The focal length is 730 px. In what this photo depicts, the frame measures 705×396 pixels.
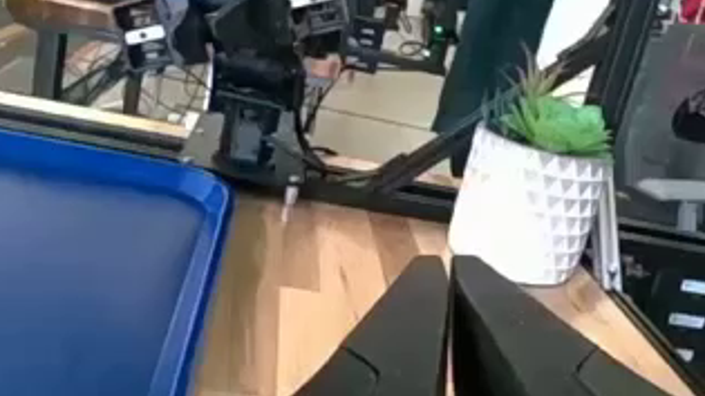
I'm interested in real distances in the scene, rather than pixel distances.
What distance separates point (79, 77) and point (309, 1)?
1.404 meters

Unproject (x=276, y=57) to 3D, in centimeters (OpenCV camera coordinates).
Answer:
(-7.5, -14.0, 71.7)

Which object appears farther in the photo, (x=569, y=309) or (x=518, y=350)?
(x=569, y=309)

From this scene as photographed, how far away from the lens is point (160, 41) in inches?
23.65

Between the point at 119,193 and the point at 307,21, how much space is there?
0.242 meters

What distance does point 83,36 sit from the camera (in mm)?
1686

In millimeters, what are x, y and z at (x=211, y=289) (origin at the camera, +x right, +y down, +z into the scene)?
(-97, 63, 511)

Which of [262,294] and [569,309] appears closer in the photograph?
[262,294]

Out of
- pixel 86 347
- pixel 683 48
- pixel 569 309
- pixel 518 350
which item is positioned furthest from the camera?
pixel 683 48

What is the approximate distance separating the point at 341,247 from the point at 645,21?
363mm

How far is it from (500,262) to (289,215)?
208 millimetres

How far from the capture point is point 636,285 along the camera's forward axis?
82.3 centimetres

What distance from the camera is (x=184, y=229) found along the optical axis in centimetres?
63.2

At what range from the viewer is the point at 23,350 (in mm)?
426

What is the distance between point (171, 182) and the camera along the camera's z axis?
0.702 meters

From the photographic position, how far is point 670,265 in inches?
32.28

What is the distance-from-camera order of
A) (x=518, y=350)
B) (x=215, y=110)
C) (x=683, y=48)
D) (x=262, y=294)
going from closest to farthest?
(x=518, y=350)
(x=262, y=294)
(x=215, y=110)
(x=683, y=48)

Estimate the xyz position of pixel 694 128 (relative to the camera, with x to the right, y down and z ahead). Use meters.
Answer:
(0.421, -0.085, 0.865)

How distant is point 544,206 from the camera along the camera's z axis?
653mm

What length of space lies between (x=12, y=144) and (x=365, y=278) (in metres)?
0.355

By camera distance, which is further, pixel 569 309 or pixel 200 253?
pixel 569 309

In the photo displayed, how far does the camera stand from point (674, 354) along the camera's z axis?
59.6 centimetres

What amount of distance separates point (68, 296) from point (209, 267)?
9.5cm
